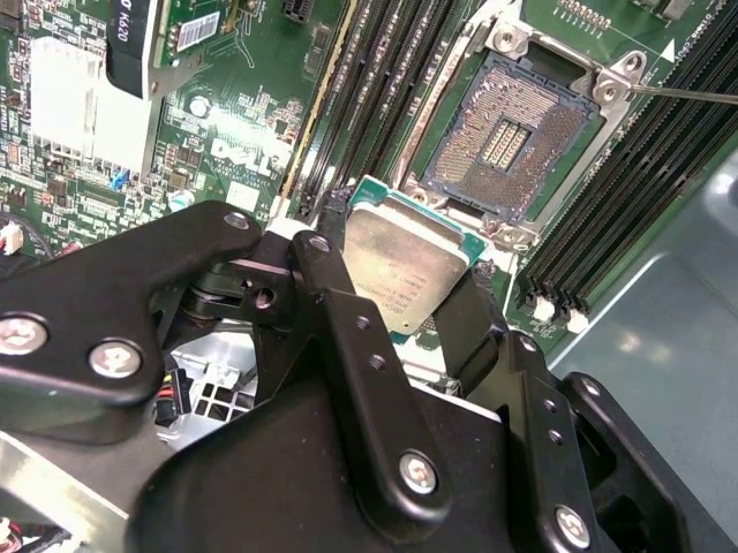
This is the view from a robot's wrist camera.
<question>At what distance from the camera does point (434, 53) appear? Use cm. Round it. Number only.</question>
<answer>17</answer>
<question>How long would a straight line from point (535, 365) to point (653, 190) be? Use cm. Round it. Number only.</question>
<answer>13</answer>
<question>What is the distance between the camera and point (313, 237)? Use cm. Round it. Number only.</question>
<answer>12</answer>
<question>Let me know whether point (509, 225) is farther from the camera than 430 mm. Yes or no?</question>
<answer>no</answer>
